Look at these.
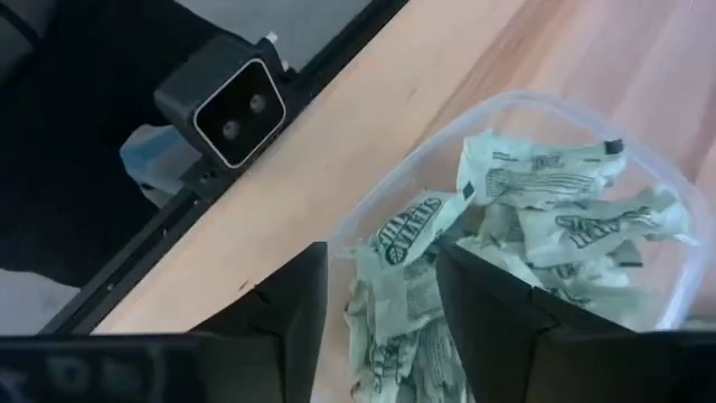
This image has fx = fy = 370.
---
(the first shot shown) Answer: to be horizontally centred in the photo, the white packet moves left.
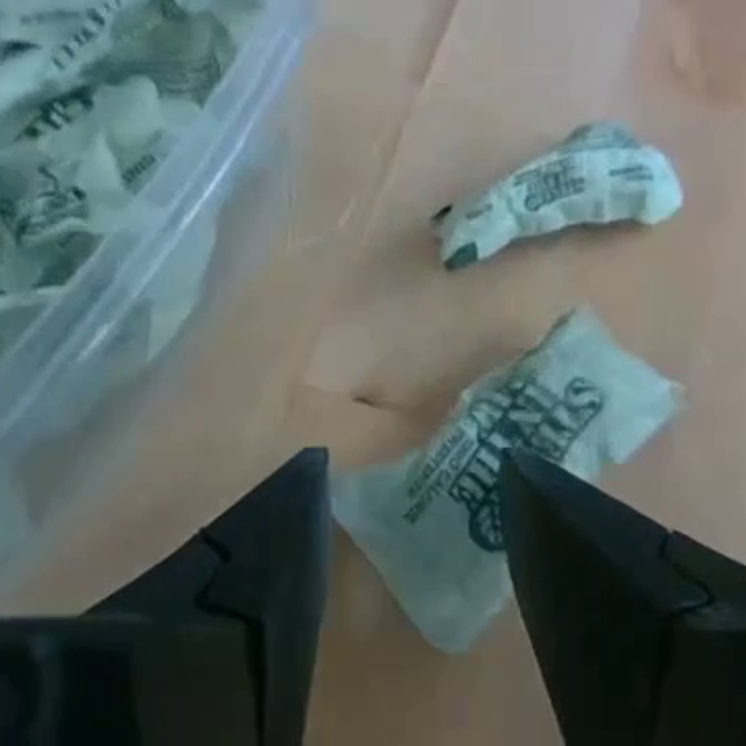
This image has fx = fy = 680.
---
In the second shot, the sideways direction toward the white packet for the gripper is right.
